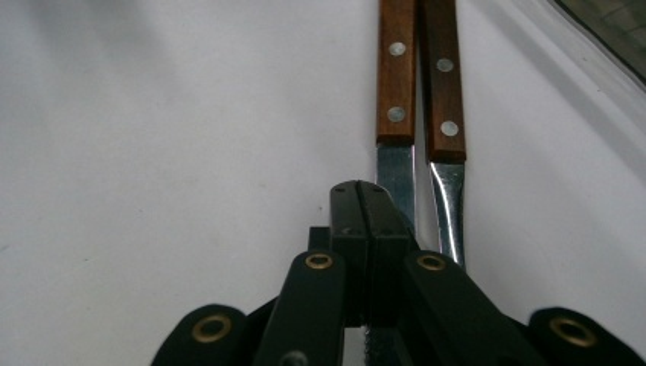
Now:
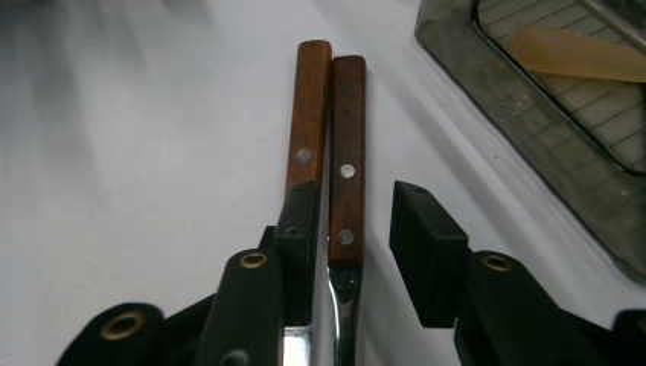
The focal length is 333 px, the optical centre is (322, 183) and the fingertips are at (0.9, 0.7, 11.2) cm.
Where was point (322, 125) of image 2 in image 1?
[413, 19]
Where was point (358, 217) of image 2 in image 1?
[458, 109]
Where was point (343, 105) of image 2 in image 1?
[430, 2]
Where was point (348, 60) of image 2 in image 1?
out of view
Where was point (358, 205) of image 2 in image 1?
[459, 97]
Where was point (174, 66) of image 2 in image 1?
out of view
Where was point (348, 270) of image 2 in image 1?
[450, 163]
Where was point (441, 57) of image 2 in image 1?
out of view
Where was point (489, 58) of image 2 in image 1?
out of view
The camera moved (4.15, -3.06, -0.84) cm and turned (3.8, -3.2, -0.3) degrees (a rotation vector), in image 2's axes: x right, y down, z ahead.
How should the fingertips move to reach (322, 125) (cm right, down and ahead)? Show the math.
In image 1: (413, 19)
Lens distortion: small
Corrected for the turn = (413, 19) rotated by (-3.8, 3.2, 0.3) degrees = (431, 44)
Shift in x = 431 - 322 = 109 px
Pixels from centre = 431 - 322 = 109 px
Depth = (focal length * move right - pixels from centre * move ahead) / shift = (333 * 4.15 - 109 * (-0.84)) / 109 = (1381.95 - (-91.56)) / 109 = 1473.51 / 109 = 13.5 cm
Right of the camera = (x - centre x) * depth / focal length = (322 - 322) * 13.5 / 333 = 0.0 cm
Down from the camera = (y - centre y) * depth / focal length = (125 - 183) * 13.5 / 333 = -2.4 cm
Offset = (right, down, depth) - fingertips = (0.0, -2.4, 13.5) - (0.9, 0.7, 11.2) = (-0.9, -3.1, 2.3) cm
Would the fingertips close on that exact spot? no
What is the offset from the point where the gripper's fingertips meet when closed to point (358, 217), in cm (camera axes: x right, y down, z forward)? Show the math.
In image 1: (458, 109)
Lens distortion: small
Corrected for the turn = (458, 109) rotated by (-3.8, 3.2, 0.3) degrees = (479, 131)
Shift in x = 479 - 358 = 121 px
Pixels from centre = 479 - 322 = 157 px
Depth = (focal length * move right - pixels from centre * move ahead) / shift = (333 * 4.15 - 157 * (-0.84)) / 121 = (1381.95 - (-131.88)) / 121 = 1513.83 / 121 = 12.5 cm
Right of the camera = (x - centre x) * depth / focal length = (358 - 322) * 12.5 / 333 = 1.4 cm
Down from the camera = (y - centre y) * depth / focal length = (217 - 183) * 12.5 / 333 = 1.3 cm
Offset = (right, down, depth) - fingertips = (1.4, 1.3, 12.5) - (0.9, 0.7, 11.2) = (0.5, 0.6, 1.3) cm
Would the fingertips close on that exact spot? maybe
